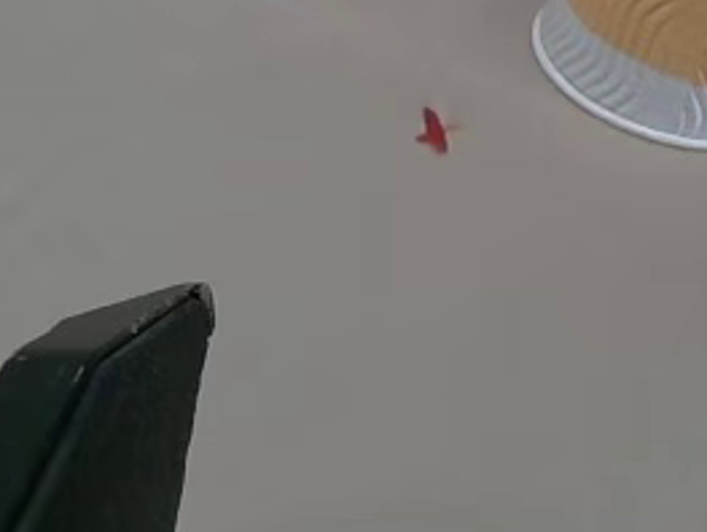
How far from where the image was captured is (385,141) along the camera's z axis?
0.836ft

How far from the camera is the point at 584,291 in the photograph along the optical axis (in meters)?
0.227

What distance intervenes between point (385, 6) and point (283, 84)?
4.8cm

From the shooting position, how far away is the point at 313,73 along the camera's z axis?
269 millimetres

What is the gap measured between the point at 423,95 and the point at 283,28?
0.138ft

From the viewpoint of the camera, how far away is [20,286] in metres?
0.211

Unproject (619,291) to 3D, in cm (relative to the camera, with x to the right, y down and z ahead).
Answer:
(5.8, 0.5, 22.9)

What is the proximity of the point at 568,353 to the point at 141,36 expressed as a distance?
13.3 centimetres

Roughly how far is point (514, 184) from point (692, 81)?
0.053 metres

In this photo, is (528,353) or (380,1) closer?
(528,353)

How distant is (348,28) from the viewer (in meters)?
0.285

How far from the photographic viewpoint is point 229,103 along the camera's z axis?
25.6 cm

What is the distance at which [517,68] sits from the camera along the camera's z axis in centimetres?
28.3

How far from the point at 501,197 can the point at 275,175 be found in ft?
0.170

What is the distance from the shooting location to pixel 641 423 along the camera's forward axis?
203 millimetres

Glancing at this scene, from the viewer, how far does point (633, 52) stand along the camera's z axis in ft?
0.855

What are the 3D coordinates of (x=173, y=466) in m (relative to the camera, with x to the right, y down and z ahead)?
(-0.015, 0.017, 0.094)

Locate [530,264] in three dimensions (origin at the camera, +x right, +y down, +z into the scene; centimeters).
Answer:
(3.9, 0.0, 23.2)

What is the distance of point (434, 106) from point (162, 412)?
18.6 centimetres
